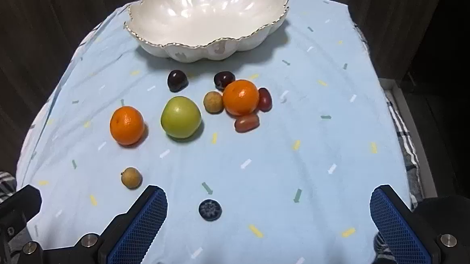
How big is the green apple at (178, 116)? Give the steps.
Real size ≈ 4.5 cm
Opposite edges: (164, 107), (197, 129)
Size in pixels = √((197 - 164)² + (129 - 107)²) = 40 px
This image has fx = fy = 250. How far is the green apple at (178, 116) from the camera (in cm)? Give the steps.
Distance from the camera = focal length × real size / size in pixels = 250 × 4.5 / 40 = 28.1 cm
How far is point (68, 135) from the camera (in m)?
0.273
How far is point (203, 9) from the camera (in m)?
0.469
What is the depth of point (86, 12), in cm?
66.7
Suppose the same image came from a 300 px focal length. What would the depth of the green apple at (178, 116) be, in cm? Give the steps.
Distance from the camera = focal length × real size / size in pixels = 300 × 4.5 / 40 = 33.8 cm
